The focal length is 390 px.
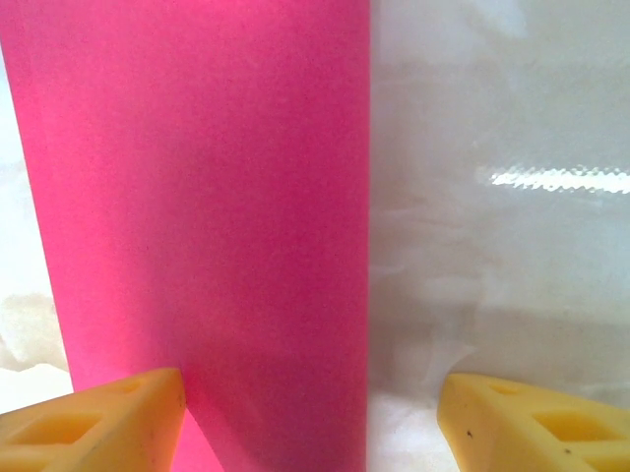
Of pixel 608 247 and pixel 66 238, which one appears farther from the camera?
pixel 66 238

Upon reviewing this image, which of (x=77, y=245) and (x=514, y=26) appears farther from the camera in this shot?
(x=77, y=245)

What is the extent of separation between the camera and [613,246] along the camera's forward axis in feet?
0.25

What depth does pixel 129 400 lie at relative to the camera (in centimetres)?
7.3

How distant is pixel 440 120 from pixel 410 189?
1.5cm

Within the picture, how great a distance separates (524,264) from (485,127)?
0.03 metres

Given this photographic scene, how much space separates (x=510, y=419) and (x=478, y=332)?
0.072ft

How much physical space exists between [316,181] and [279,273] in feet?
0.07

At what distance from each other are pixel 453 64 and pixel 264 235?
0.05 metres

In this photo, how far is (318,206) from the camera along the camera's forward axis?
80 millimetres

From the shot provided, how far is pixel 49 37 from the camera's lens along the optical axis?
0.08 m

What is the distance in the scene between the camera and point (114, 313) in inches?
3.85

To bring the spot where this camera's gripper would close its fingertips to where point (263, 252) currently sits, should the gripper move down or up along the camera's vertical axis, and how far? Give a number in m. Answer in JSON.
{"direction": "up", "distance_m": 0.033}

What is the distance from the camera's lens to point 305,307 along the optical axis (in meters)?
0.09

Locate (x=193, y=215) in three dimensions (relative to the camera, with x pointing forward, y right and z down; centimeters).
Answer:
(8.6, -2.7, -0.5)

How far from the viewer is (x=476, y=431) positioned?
7.8 cm

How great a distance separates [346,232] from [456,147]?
0.03 metres

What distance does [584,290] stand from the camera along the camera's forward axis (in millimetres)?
78

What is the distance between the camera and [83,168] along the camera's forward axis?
0.09 metres

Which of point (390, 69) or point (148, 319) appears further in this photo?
point (148, 319)

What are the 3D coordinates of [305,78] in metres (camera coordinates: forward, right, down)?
(0.074, -0.002, -0.031)

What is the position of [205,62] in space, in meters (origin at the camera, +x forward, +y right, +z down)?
(0.076, -0.022, -0.035)

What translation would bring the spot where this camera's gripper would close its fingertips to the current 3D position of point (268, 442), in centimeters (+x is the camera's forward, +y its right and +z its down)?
(0.6, -1.3, 1.7)

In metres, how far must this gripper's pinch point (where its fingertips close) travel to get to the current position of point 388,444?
0.02

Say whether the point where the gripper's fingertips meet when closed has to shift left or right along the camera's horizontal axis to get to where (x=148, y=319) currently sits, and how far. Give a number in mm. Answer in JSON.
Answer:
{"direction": "left", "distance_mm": 42}
